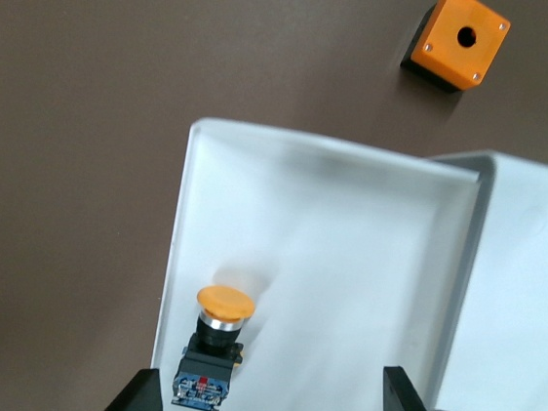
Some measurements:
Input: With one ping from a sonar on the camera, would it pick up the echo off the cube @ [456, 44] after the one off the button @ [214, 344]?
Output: yes
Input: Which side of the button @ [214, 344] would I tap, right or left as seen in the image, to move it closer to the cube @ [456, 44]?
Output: left
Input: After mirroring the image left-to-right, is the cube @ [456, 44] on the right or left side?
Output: left
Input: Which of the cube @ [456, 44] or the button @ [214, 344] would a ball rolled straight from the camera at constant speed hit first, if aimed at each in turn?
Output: the button
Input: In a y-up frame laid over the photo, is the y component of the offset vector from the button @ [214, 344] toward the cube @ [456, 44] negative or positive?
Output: positive
